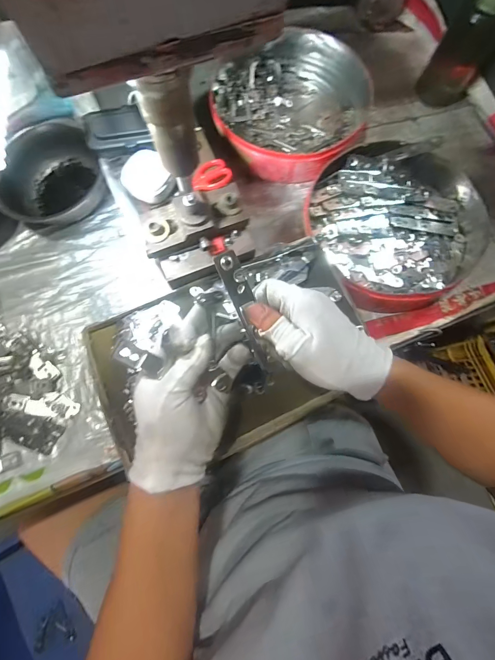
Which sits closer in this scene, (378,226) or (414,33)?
(378,226)

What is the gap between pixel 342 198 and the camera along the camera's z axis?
1.567ft

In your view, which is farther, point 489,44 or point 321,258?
point 489,44

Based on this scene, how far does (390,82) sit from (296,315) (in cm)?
58.0

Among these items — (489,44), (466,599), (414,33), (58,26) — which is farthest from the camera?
(414,33)

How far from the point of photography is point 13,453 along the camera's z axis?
430 mm

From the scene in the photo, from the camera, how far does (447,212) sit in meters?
0.498

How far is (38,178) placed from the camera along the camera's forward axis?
19.81 inches

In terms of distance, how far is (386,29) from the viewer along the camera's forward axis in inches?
23.94

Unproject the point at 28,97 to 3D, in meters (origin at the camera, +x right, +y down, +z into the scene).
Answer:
(-0.306, -0.326, 0.438)

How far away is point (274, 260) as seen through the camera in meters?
0.407

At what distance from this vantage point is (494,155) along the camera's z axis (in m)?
0.533

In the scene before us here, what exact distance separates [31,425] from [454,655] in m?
0.460

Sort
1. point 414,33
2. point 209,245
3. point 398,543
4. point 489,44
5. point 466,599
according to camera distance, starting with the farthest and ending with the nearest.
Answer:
point 414,33 > point 489,44 > point 209,245 > point 398,543 > point 466,599

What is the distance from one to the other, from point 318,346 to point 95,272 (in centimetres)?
37.3

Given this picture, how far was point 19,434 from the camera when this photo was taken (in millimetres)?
431

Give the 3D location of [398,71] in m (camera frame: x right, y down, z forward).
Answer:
(0.274, -0.472, 0.572)

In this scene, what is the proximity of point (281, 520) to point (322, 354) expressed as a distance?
215 mm

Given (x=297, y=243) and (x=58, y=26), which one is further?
(x=297, y=243)

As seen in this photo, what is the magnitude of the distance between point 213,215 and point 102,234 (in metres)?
0.219

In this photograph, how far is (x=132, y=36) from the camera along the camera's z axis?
0.419 feet

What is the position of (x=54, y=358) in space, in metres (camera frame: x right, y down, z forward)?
(-0.262, 0.037, 0.449)

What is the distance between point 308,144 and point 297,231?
163 mm
